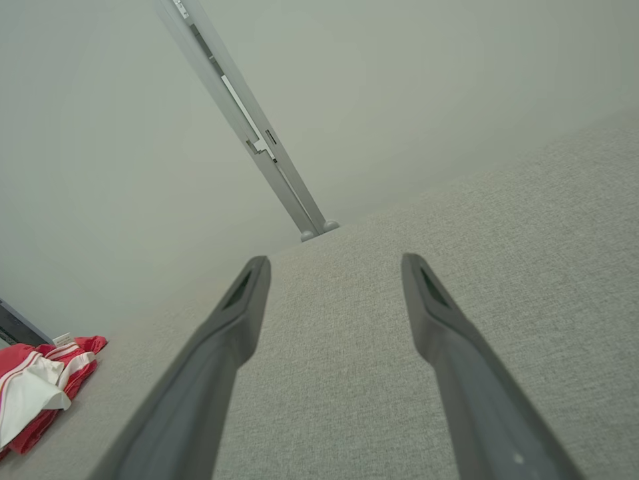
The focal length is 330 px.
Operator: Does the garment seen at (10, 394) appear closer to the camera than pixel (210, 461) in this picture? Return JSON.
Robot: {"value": false}
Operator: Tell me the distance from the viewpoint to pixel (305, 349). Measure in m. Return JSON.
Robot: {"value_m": 0.297}
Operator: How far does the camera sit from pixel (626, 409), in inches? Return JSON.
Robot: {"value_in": 6.1}
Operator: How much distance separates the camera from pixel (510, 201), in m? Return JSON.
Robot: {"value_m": 0.328}
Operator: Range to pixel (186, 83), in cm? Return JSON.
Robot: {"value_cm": 69.1}
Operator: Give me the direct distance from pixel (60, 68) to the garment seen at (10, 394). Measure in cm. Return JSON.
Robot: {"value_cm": 65.2}
